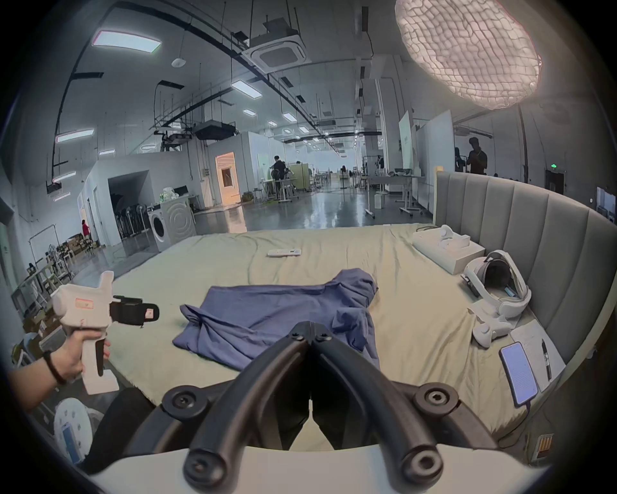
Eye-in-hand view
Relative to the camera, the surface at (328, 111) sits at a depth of 5.958m.
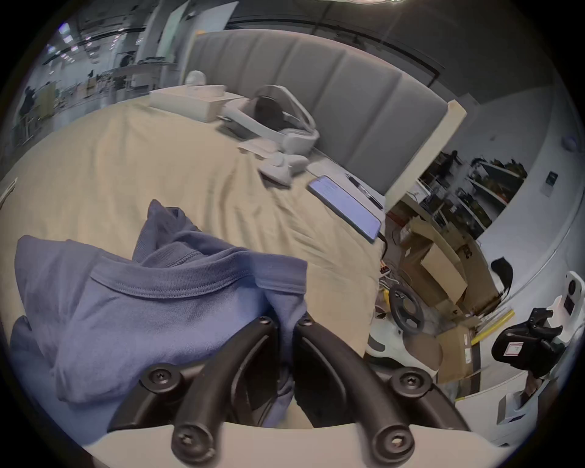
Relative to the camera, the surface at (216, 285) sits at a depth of 0.109m.
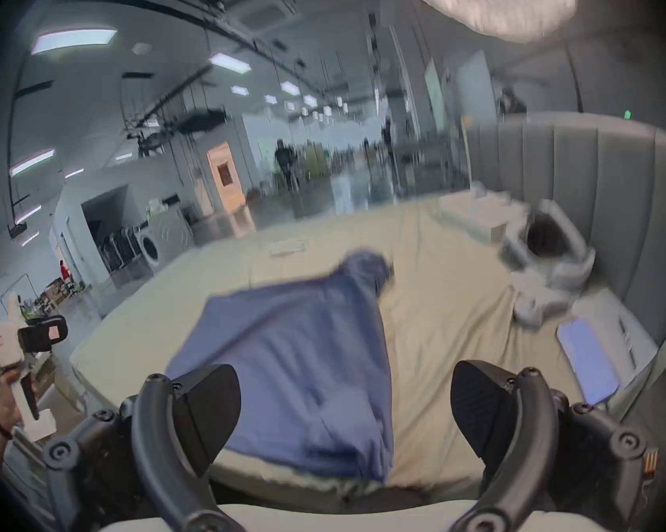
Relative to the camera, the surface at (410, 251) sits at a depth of 0.638m.
